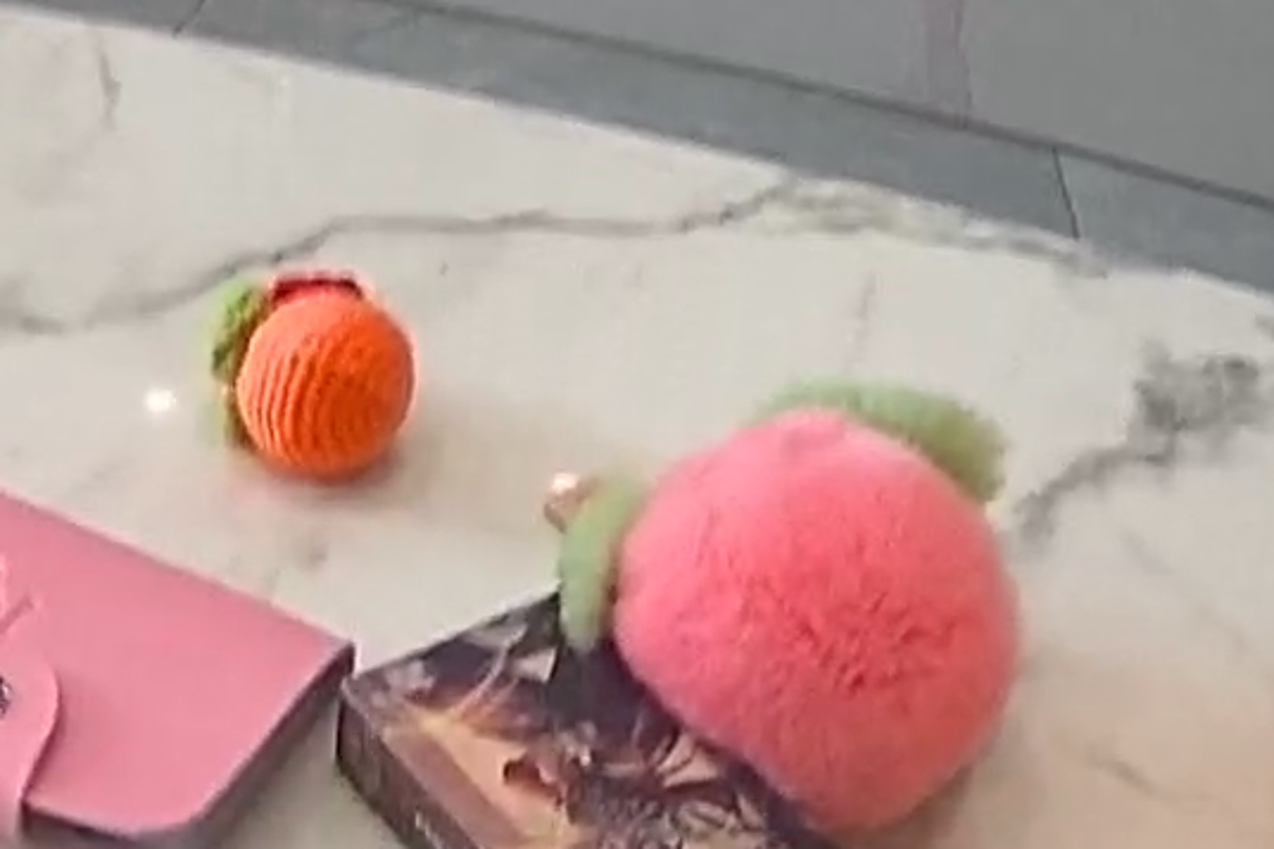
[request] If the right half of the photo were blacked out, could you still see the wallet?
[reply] yes
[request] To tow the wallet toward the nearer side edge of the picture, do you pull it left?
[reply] yes
